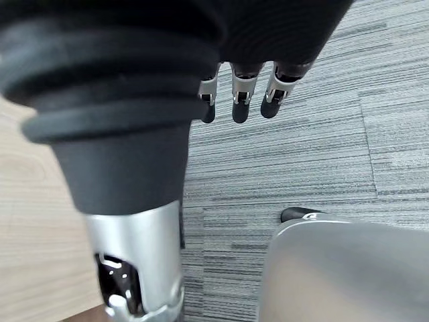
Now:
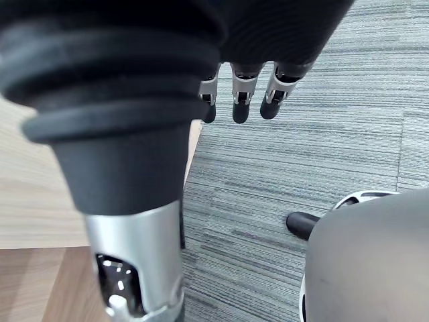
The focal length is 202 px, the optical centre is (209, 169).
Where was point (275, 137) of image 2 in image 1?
[248, 144]
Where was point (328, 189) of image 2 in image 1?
[310, 182]
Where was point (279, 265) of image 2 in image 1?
hidden
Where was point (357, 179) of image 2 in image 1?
[334, 165]
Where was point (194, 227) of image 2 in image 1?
[193, 252]
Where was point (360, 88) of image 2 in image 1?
[313, 80]
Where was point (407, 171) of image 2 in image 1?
[376, 147]
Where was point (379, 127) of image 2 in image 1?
[340, 112]
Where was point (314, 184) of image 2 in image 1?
[296, 180]
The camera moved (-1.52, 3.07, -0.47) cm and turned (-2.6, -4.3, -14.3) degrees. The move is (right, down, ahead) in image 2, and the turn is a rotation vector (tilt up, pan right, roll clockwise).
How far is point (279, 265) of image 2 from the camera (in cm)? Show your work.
Match in image 1: hidden, so can't triangulate
Depth ≈ 54.8 cm
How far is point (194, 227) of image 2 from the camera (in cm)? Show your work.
Match in image 1: (193, 252)
Lens distortion: small
Without the rotation = (193, 252) rotated by (2.6, 4.3, 14.3) degrees = (190, 237)
Shift in y = 237 - 227 = 10 px
Pixels from centre = 237 - 169 = 68 px
Depth = (focal length × move down - pixels from centre × move ahead) / shift = (202 × 3.07 - 68 × (-0.47)) / 10 = (620.14 - (-31.96)) / 10 = 652.1 / 10 = 65.2 cm
